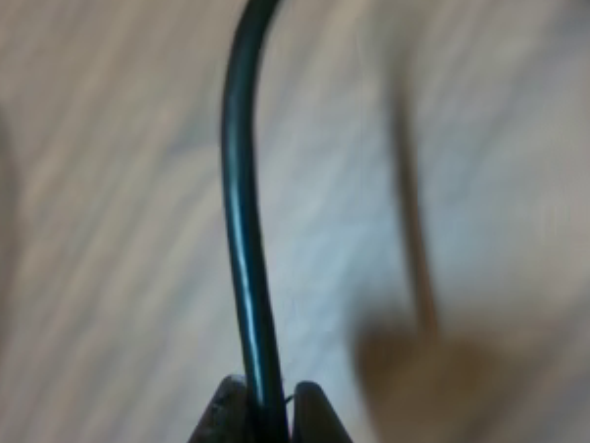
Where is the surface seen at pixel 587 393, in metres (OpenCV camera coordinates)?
(0.055, 0.032, 0.122)

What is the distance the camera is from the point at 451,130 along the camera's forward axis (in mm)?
128

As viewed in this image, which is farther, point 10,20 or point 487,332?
point 10,20

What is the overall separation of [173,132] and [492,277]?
79 millimetres

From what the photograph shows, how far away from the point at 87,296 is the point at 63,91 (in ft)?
0.175

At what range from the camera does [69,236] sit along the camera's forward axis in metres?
0.163

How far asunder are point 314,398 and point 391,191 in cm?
5.9

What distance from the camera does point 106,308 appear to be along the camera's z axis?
0.159 metres

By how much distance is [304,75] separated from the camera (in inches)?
5.47

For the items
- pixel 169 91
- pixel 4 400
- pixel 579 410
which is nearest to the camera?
pixel 579 410

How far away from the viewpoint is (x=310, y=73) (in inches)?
5.45

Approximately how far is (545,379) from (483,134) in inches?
1.92

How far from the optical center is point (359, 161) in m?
0.135

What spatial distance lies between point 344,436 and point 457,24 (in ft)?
0.287

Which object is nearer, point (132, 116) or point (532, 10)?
point (532, 10)

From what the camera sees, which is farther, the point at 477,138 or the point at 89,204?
the point at 89,204

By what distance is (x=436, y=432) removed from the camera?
132mm

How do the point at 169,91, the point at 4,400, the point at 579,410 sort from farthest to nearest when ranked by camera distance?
1. the point at 4,400
2. the point at 169,91
3. the point at 579,410

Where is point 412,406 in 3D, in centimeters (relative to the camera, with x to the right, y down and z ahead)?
(2.4, 3.8, 13.3)

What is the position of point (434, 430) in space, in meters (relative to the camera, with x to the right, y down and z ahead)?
(0.028, 0.042, 0.132)

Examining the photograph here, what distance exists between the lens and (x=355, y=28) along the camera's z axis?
0.135 m

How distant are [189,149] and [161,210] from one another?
16 millimetres

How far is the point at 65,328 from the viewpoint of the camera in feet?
0.538
